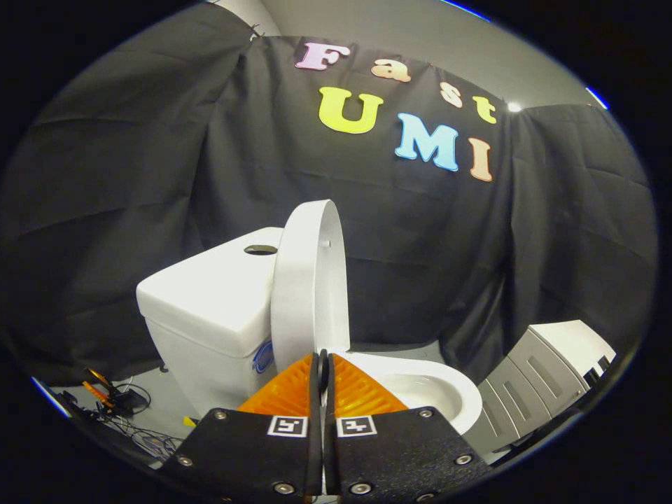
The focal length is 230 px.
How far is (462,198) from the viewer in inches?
41.72

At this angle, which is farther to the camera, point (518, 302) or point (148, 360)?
point (518, 302)

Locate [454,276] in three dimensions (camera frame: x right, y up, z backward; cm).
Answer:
(64.7, -14.8, -112.5)

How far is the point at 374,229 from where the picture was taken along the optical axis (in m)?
1.02

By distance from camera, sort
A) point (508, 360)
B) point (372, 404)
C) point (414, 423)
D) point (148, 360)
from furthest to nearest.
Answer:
point (148, 360) > point (508, 360) > point (372, 404) > point (414, 423)

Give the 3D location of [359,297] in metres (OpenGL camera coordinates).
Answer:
(0.113, -0.246, -1.070)

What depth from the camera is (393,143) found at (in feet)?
3.20

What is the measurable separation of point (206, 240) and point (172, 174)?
38.3cm

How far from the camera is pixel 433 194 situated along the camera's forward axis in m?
1.03

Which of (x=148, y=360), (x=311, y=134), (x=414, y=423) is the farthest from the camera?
(x=311, y=134)

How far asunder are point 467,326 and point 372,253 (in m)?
0.77

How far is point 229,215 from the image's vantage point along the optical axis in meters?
0.91

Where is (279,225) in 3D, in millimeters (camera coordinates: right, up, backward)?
(-241, 131, -960)

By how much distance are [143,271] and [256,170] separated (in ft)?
2.22

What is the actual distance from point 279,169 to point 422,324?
45.63 inches

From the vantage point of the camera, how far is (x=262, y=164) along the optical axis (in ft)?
2.97

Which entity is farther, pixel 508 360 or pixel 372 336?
pixel 372 336

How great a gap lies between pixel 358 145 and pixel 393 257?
0.62 m

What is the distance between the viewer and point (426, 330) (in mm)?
1169

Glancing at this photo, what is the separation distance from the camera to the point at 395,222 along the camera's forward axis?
102.6 cm

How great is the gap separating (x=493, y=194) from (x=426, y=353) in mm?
1112

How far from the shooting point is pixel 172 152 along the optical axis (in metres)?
0.67

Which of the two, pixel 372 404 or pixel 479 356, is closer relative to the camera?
pixel 372 404
